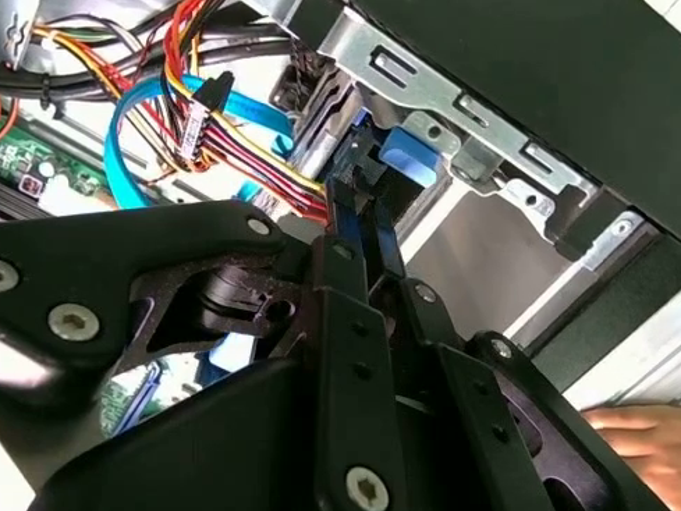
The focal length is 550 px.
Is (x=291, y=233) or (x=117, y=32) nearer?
(x=291, y=233)

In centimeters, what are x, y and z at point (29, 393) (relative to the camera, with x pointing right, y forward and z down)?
(-3.8, 6.5, 1.7)

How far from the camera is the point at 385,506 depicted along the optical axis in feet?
0.210

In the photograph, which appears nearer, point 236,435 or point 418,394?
point 236,435

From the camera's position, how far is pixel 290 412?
80 mm

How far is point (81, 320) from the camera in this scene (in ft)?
0.227

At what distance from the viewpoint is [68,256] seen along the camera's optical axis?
0.252 feet

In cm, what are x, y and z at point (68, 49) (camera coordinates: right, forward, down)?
(-11.1, 21.9, -8.5)

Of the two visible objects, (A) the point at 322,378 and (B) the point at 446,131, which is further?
(B) the point at 446,131

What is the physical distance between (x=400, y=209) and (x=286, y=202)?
3.5 centimetres

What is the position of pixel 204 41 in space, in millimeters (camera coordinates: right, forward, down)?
(-54, 214, -84)

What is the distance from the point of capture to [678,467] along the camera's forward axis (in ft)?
1.257

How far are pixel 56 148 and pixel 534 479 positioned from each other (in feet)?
0.988

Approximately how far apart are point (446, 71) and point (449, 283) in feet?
0.495

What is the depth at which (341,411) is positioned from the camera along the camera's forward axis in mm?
73

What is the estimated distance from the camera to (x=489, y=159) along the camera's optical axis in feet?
0.536

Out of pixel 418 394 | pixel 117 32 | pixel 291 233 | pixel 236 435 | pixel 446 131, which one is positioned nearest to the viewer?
pixel 236 435

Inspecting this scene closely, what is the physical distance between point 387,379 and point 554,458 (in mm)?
41

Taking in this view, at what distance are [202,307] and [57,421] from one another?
42 mm

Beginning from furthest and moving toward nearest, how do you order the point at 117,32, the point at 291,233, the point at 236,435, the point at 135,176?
1. the point at 135,176
2. the point at 117,32
3. the point at 291,233
4. the point at 236,435

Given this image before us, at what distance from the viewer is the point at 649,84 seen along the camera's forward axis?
133mm

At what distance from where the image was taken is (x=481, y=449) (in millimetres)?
80

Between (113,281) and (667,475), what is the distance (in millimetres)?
425
